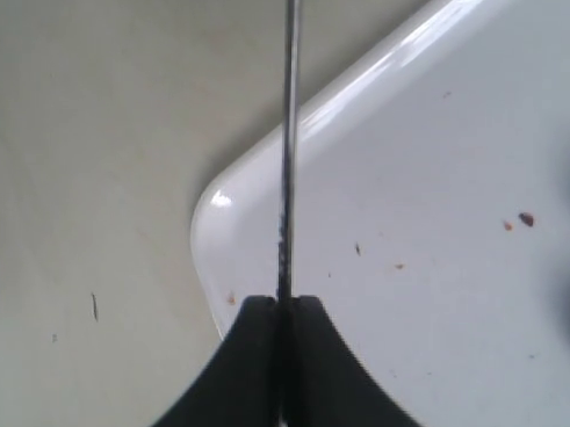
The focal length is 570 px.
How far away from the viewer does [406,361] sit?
20.9cm

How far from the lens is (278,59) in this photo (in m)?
0.274

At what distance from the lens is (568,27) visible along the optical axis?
20.4 centimetres

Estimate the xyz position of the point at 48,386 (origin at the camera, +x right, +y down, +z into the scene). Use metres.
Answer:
(-0.124, 0.090, 0.306)

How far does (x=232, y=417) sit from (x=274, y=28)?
23.6cm

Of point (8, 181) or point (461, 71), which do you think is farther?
point (8, 181)

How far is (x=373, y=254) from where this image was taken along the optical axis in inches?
8.83

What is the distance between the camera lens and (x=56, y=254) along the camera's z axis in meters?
0.328

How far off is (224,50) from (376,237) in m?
0.136

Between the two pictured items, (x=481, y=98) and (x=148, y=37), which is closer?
(x=481, y=98)

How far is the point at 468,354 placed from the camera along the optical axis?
0.199m

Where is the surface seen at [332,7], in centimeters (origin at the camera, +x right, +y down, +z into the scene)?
(2.2, -9.7, 26.4)

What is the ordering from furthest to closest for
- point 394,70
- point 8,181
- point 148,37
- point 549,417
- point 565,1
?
1. point 8,181
2. point 148,37
3. point 394,70
4. point 565,1
5. point 549,417

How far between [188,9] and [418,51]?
0.148m

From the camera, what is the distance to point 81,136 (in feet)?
1.119

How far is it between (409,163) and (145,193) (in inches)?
5.70

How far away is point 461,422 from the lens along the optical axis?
0.643 feet

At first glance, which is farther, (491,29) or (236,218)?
(236,218)

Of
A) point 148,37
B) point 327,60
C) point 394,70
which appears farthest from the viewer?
point 148,37

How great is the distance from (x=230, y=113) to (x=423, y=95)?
0.326 ft

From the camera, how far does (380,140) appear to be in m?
0.233

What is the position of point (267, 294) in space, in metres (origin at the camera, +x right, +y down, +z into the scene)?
(-0.007, 0.034, 0.245)

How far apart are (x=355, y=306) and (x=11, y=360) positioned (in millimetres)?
213
